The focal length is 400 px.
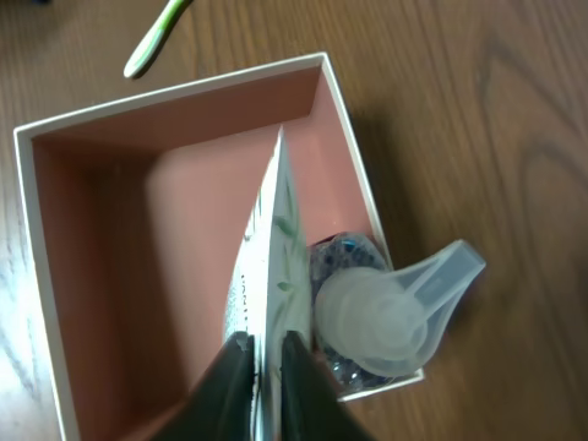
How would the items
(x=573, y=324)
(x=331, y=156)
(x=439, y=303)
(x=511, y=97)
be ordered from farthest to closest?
(x=511, y=97), (x=573, y=324), (x=331, y=156), (x=439, y=303)

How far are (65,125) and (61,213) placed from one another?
0.191 ft

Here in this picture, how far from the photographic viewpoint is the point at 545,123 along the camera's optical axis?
0.335 m

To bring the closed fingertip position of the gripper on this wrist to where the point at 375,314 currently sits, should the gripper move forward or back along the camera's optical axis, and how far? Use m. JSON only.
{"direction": "forward", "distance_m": 0.048}

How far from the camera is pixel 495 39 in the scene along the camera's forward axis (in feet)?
1.126

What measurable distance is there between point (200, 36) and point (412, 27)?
179 mm

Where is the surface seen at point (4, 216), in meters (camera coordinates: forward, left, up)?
(0.300, 0.233, 0.003)

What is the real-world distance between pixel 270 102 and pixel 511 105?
7.99 inches

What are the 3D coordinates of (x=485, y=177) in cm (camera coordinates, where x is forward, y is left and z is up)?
(32.6, -15.1, 3.5)

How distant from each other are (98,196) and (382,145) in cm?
23.1

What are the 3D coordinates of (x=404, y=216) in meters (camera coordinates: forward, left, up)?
(0.318, -0.086, 0.003)

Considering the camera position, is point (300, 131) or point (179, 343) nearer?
point (179, 343)

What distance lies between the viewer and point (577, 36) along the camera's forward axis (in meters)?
0.347

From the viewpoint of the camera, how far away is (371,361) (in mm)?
141

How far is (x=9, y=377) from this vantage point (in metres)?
0.284

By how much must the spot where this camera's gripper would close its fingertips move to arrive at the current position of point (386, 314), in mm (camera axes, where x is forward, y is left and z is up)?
(47, -40, 2)

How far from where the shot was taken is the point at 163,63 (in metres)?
0.326

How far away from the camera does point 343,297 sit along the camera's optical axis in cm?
17.6

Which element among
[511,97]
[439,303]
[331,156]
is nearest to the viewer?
[439,303]

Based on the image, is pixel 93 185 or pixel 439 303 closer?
pixel 439 303

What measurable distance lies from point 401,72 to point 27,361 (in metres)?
0.374

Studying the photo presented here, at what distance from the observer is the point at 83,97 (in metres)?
0.318

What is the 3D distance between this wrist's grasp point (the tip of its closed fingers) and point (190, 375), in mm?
223

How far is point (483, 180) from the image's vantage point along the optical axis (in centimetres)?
32.5

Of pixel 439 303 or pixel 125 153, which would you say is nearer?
pixel 439 303

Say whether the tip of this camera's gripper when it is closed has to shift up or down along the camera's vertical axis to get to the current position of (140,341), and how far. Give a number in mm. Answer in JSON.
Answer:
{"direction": "down", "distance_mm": 57}

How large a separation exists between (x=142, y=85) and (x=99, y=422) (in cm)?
25.2
